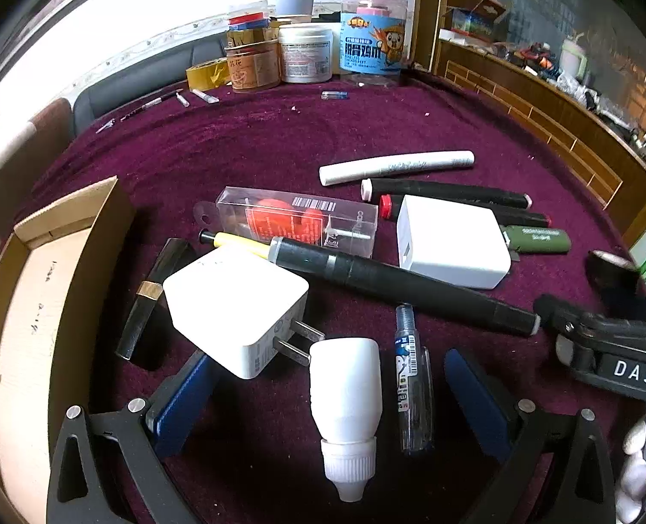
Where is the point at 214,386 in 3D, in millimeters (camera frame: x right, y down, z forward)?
(-47, 53, 97)

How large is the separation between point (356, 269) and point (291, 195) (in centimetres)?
5.2

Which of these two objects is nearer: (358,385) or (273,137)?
(358,385)

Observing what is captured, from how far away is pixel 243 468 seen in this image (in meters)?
0.079

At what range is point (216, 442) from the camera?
3.36 inches

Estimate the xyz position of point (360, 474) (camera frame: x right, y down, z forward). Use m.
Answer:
(0.013, 0.075, 0.070)

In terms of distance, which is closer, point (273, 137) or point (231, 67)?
point (273, 137)

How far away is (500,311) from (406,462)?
0.273ft

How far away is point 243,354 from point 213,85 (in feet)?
1.590

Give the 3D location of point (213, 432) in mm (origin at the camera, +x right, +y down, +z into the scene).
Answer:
(-48, 72, 88)

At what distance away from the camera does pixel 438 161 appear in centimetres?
18.7

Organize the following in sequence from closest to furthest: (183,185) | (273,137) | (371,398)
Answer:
1. (371,398)
2. (183,185)
3. (273,137)

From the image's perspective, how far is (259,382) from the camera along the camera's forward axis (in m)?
0.103

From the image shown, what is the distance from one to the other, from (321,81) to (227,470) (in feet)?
1.497

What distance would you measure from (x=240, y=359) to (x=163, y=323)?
0.198ft

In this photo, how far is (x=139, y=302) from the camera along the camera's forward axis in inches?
4.20

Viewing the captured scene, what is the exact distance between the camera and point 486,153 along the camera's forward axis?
22.4 cm

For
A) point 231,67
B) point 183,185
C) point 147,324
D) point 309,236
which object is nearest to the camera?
point 147,324

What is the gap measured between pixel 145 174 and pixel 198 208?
13.4 cm

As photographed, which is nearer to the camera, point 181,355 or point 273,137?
point 181,355

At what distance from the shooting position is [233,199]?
0.132 metres

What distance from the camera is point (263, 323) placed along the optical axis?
8.7 centimetres

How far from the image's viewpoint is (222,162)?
203 mm
